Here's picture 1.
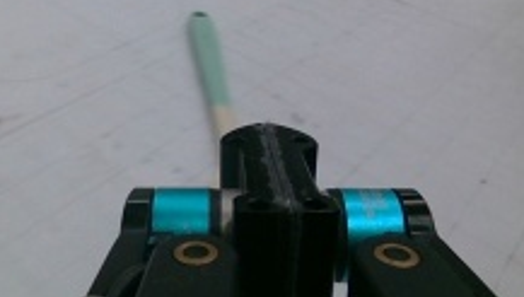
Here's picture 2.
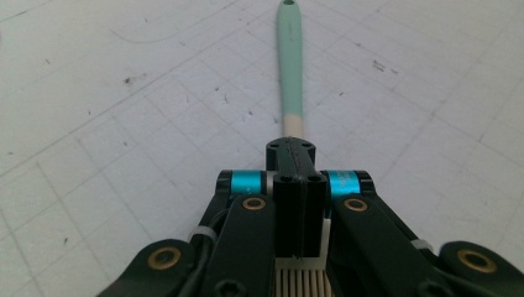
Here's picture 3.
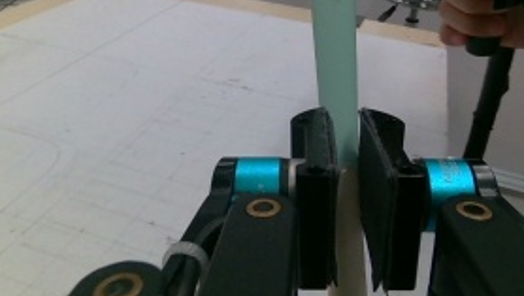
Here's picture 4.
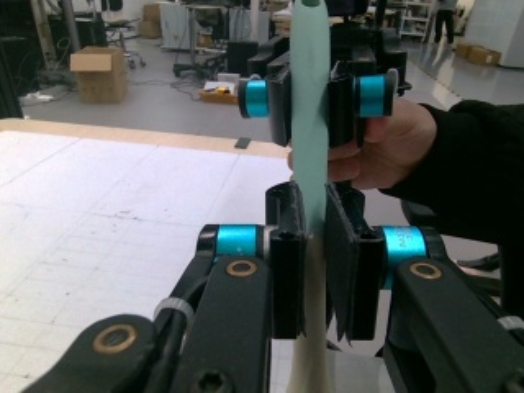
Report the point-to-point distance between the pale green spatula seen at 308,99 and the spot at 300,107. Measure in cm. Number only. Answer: 0.4
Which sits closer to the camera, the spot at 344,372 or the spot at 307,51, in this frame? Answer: spot at 307,51
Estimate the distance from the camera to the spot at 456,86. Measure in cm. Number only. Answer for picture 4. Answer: 339.5
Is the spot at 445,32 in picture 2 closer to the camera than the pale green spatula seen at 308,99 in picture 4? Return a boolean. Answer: False
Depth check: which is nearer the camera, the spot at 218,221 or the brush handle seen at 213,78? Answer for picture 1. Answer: spot at 218,221
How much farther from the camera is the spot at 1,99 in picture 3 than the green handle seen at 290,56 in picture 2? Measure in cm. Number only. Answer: 21.6
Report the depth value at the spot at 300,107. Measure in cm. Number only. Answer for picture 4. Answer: 11.0
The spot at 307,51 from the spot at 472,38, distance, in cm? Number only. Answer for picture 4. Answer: 530.6
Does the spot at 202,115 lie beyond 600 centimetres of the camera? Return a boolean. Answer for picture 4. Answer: False
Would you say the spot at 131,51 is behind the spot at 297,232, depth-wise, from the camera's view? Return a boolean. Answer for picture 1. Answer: True
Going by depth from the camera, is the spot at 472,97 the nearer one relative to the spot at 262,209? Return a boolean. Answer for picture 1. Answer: False
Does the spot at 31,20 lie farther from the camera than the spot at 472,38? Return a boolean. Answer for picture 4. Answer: False
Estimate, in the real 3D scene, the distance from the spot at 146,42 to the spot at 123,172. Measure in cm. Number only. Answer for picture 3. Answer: 22.3
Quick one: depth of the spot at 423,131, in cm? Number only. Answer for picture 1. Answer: 28.0
